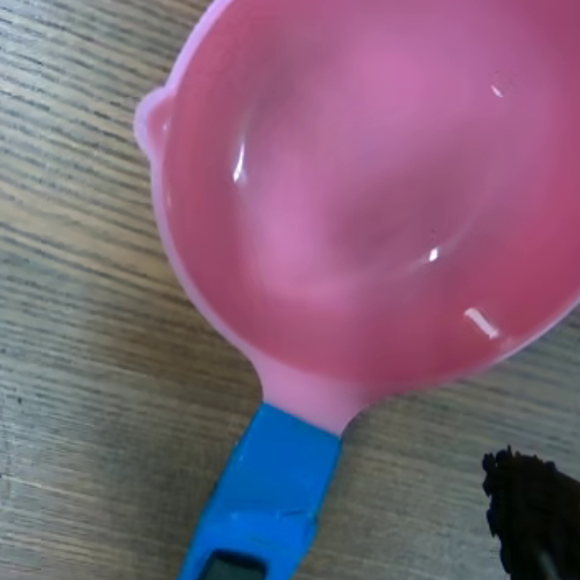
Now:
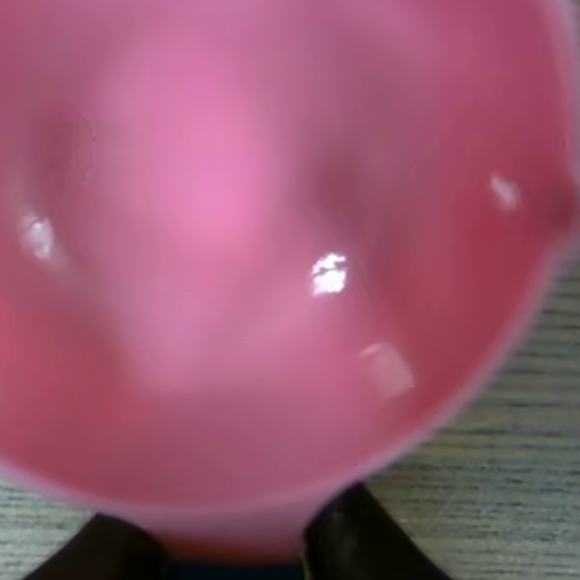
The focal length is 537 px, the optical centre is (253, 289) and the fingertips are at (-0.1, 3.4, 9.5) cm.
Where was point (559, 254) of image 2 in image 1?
out of view
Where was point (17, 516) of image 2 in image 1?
[131, 377]
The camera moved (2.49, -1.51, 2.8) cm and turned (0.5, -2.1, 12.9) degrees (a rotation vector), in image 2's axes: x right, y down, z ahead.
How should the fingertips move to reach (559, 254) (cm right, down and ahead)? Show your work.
In image 1: out of view, so can't triangulate
Depth ≈ 9.2 cm
Right of the camera = (x - centre x) * depth / focal length = (559 - 253) * 9.2 / 537 = 5.2 cm
Down from the camera = (y - centre y) * depth / focal length = (254 - 289) * 9.2 / 537 = -0.6 cm
Offset = (right, down, depth) - fingertips = (5.2, -0.6, 9.2) - (-0.1, 3.4, 9.5) = (5.3, -4.0, -0.3) cm
Between the fingers? no
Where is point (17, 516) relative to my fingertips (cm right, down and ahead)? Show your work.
In image 1: (131, 377)
Lens distortion: small
Corrected for the turn = (131, 377) rotated by (-0.5, 2.1, -12.9) degrees = (174, 404)
Parallax in x = 174 - 17 = 157 px
Pixels from centre = 174 - 253 = -79 px
Depth = (focal length * move right - pixels from centre * move ahead) / parallax = (537 * 2.49 - (-79) * 2.8) / 157 = (1337.13 - (-221.2)) / 157 = 1558.33 / 157 = 9.9 cm
Right of the camera = (x - centre x) * depth / focal length = (17 - 253) * 9.9 / 537 = -4.4 cm
Down from the camera = (y - centre y) * depth / focal length = (516 - 289) * 9.9 / 537 = 4.2 cm
Offset = (right, down, depth) - fingertips = (-4.4, 4.2, 9.9) - (-0.1, 3.4, 9.5) = (-4.3, 0.8, 0.4) cm
Between the fingers? maybe
